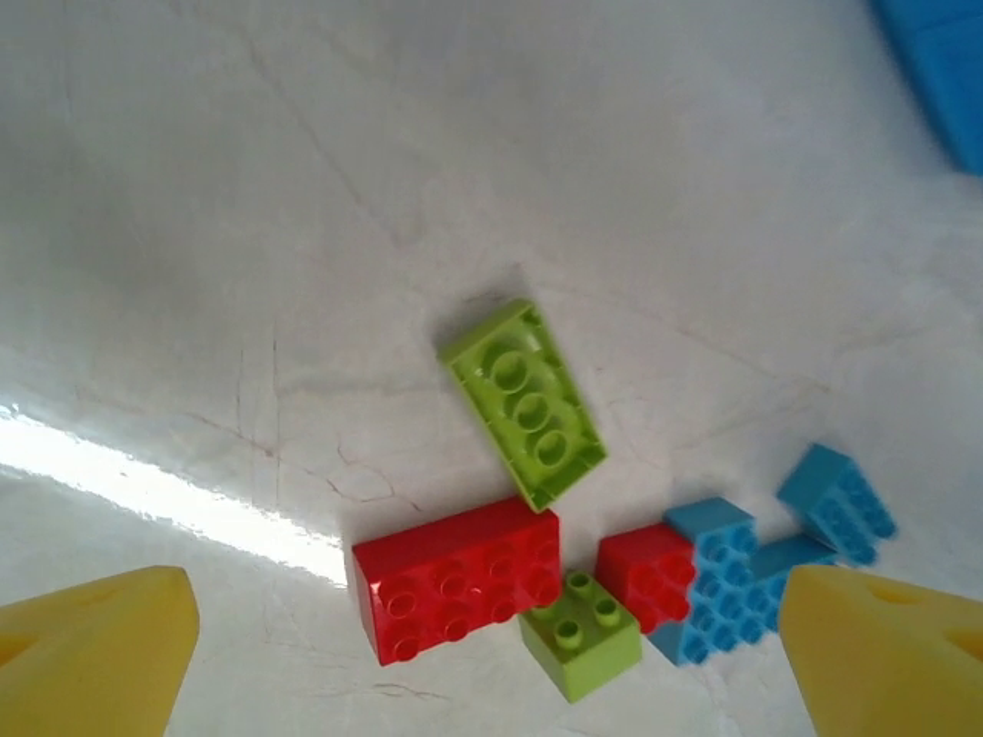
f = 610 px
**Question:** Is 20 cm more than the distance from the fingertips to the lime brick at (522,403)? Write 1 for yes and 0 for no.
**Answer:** 1

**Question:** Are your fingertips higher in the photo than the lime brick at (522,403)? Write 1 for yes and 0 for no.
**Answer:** 0

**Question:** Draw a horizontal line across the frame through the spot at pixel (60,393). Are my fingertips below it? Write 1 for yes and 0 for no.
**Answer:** 1

